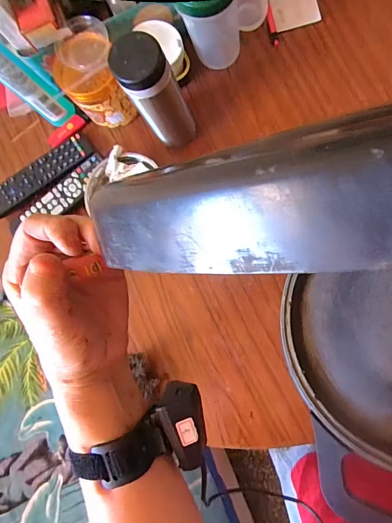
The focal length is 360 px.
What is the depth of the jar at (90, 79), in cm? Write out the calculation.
Opposite edges: (75, 33), (113, 128)
Actual span ≈ 15.8 cm
Span in pixels = √((113 − 75)² + (128 − 33)²) = 102 px
Distance from the camera = focal length × actual span / span in pixels = 360 × 15.8 / 102 = 55.8 cm
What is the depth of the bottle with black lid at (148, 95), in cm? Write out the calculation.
Opposite edges: (123, 34), (183, 146)
Actual span ≈ 17.6 cm
Span in pixels = √((183 − 123)² + (146 − 34)²) = 127 px
Distance from the camera = focal length × actual span / span in pixels = 360 × 17.6 / 127 = 49.9 cm
